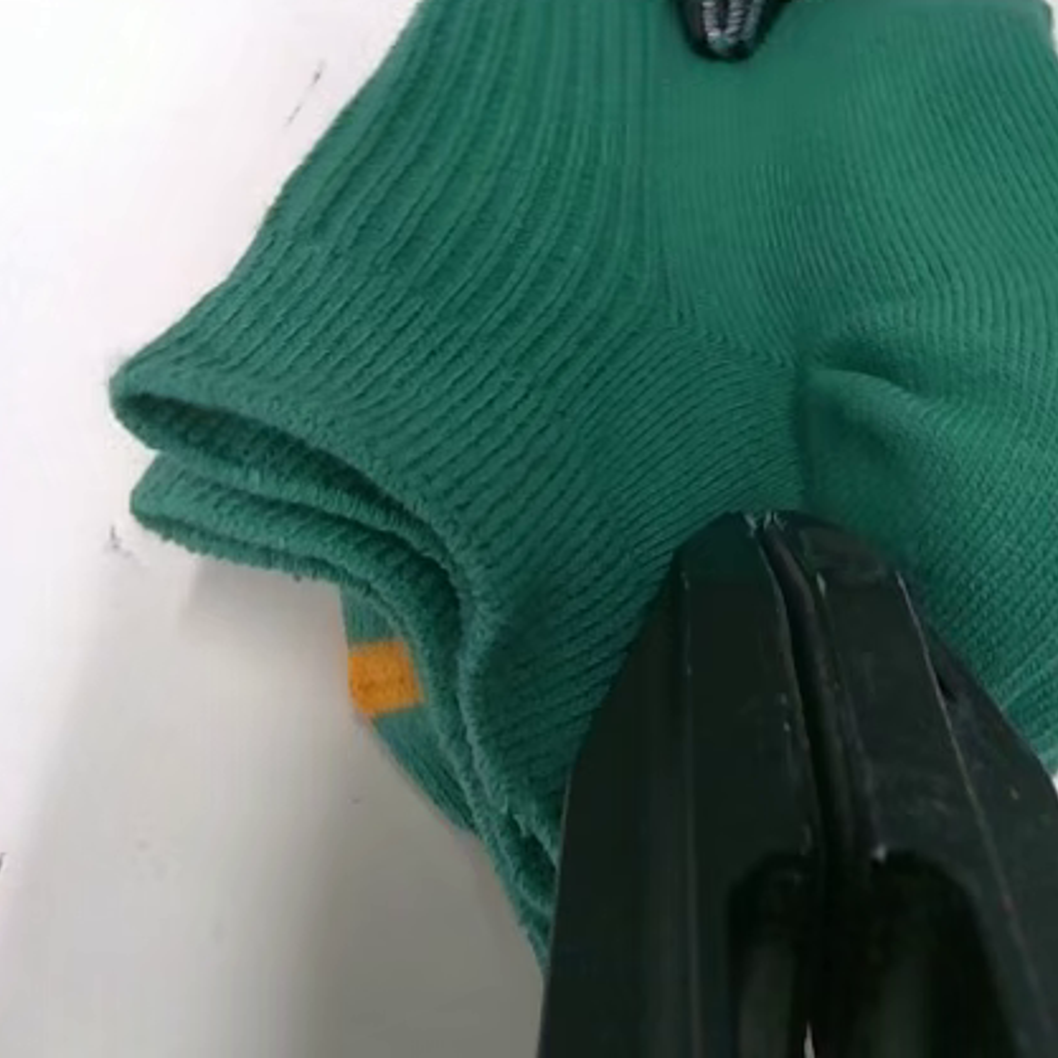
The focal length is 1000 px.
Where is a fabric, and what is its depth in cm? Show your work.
Location: (597, 290)
Endpoints: (364, 705), (1057, 64)
Span in the image = sqrt((1057 - 364)^2 + (705 - 64)^2) = 944 px
Real span: about 10.2 cm
Depth = focal length * real span / span in the image = 1000 * 10.2 / 944 = 10.8 cm
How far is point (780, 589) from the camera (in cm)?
7.7
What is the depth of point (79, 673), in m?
0.101
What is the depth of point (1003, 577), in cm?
8.3
